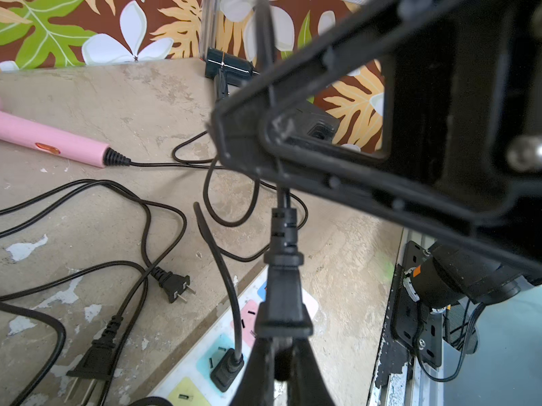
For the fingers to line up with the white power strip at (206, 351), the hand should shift 2.7 inches left.
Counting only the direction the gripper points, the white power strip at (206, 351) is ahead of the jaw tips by 2.5 inches.
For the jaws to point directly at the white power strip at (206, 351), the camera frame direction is down.
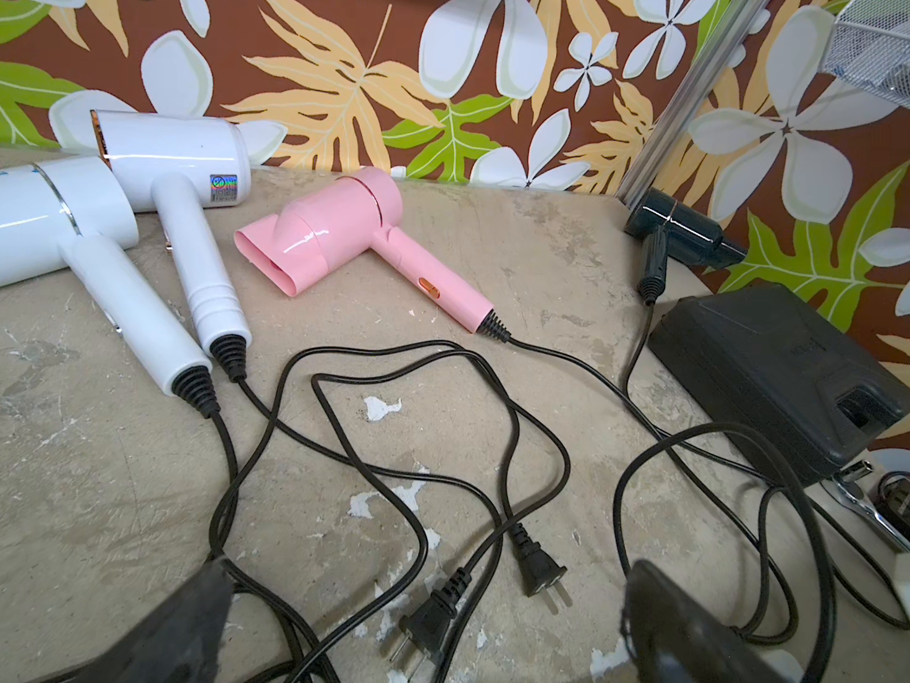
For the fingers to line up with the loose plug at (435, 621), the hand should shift 0.1 inches right.
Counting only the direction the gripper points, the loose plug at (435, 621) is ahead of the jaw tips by 3.1 inches.
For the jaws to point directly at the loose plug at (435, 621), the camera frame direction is down.
